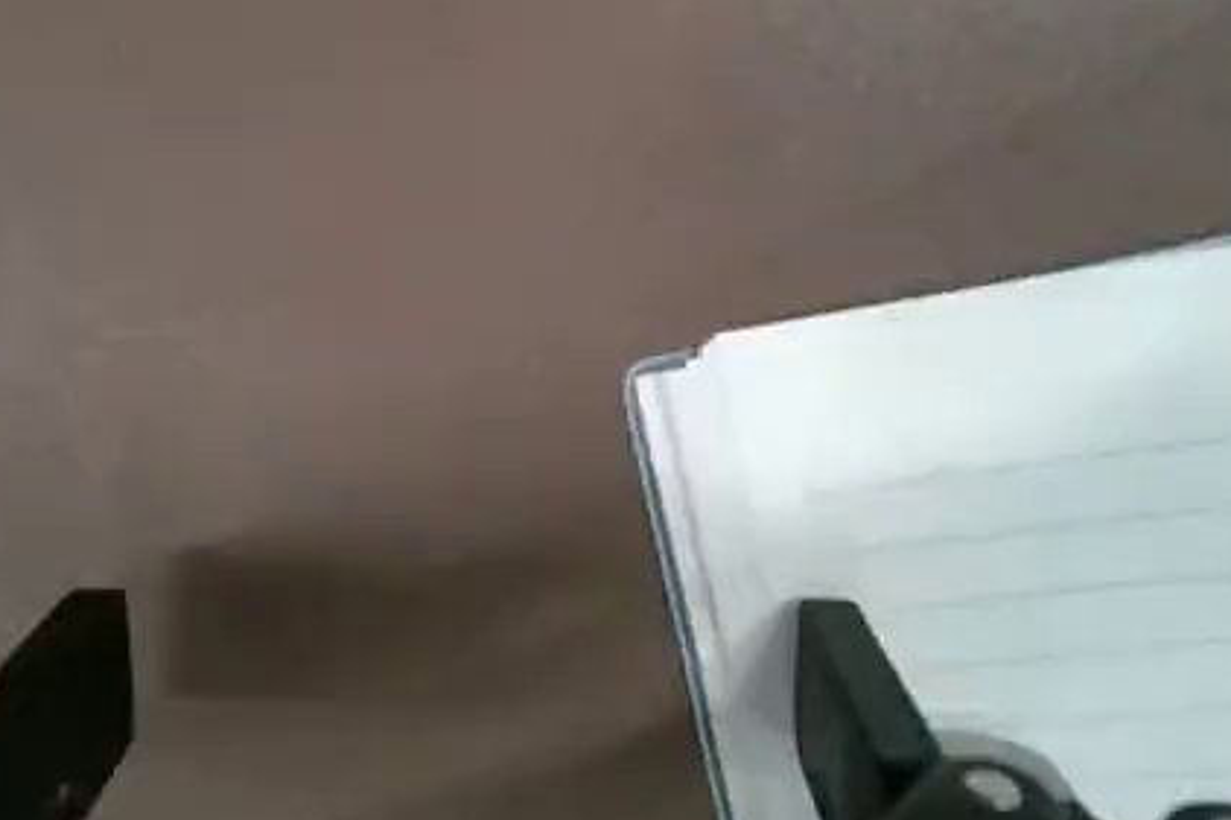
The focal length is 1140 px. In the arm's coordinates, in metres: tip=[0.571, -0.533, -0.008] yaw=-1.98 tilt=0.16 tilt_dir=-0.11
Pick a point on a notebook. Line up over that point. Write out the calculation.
Notebook: at (1127, 503)
Going straight down, the gripper lands at: (467, 610)
Offset right in the image: about 0.084 m
Offset up in the image: about 0.018 m
Image right, in the arm's axes = (cos(yaw), sin(yaw)) = (cos(-1.98), sin(-1.98)) = (-0.398, -0.917)
Image up, in the arm's axes = (-sin(yaw), cos(yaw)) = (0.917, -0.398)
Move = offset right * image right + offset up * image up = 0.084 * (-0.398, -0.917) + 0.018 * (0.917, -0.398) = (-0.017, -0.084) m
Target = tip + move = (0.571, -0.533) + (-0.017, -0.084) = (0.554, -0.617) m
Distance to move = sqrt((-0.017)^2 + (-0.084)^2) = 0.086 m
Lined up already (within 0.02 m)? 0.086 >= 0.02, so no
